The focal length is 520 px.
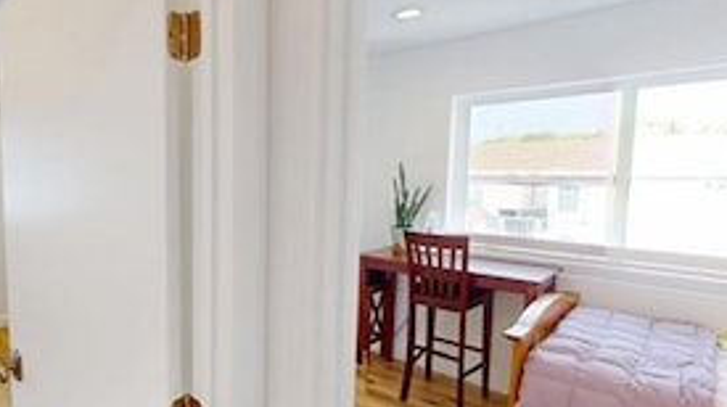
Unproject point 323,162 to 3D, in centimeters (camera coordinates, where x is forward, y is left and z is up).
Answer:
(93, 9, 7)

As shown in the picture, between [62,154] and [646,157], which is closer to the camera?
[62,154]

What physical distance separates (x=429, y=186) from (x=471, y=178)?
0.25 m

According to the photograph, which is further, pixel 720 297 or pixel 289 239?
pixel 720 297

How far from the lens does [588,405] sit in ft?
7.80

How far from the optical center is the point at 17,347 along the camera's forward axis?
1269mm

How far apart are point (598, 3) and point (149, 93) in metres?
2.87

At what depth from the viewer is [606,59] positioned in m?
3.35

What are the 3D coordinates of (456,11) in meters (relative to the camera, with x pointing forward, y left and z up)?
(3.08, -0.38, 1.01)

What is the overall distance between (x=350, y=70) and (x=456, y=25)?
2573mm

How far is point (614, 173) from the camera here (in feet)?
11.3

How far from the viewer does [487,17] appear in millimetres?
3244

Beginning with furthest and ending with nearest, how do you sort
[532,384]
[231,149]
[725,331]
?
[725,331]
[532,384]
[231,149]

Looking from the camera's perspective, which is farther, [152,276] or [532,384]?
[532,384]

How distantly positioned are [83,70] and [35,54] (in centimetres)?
25

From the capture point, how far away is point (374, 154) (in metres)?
3.93

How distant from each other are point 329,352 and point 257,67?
0.53 meters

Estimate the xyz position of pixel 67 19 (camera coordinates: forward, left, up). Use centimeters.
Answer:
(105, 68, 43)

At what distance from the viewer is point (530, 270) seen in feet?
11.1

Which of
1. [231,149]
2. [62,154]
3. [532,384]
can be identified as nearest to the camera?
[231,149]

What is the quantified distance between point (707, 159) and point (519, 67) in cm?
99

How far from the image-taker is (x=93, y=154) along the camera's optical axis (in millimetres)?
997

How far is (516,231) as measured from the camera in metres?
3.72
